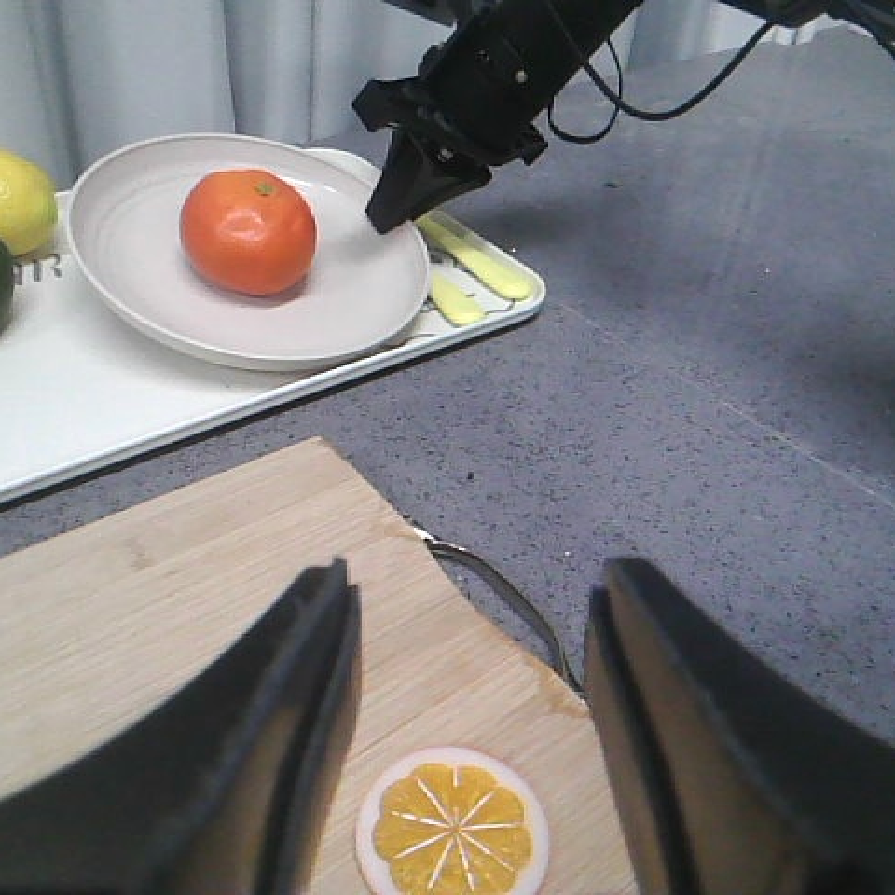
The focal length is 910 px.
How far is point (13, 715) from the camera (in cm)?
29.9
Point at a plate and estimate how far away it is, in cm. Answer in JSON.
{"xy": [364, 289], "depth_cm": 54.5}
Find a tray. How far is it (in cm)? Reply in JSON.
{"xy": [73, 392], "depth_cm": 45.4}
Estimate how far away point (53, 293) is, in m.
0.523
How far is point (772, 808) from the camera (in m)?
0.065
